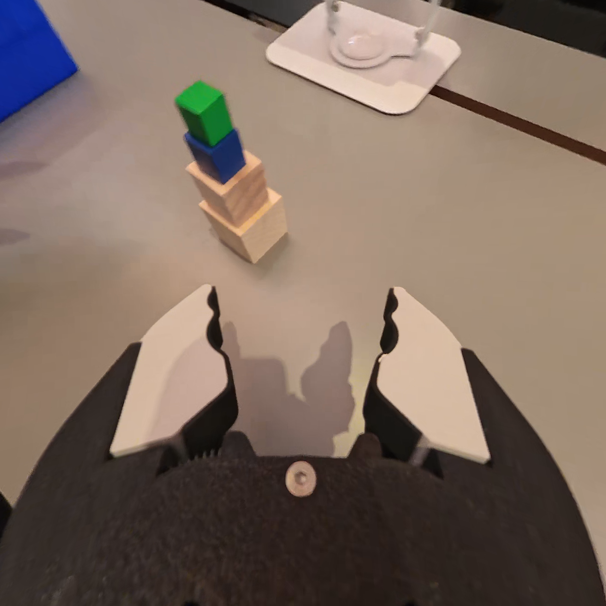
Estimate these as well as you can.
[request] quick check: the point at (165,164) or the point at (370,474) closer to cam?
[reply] point at (370,474)
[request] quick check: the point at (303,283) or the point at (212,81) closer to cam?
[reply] point at (303,283)
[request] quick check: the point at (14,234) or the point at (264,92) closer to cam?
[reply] point at (14,234)
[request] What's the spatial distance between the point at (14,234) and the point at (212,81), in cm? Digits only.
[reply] 30.5
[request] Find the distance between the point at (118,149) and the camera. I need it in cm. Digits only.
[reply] 31.2
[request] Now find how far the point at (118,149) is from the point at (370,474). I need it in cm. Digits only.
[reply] 41.9
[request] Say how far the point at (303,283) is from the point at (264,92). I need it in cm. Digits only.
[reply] 27.8
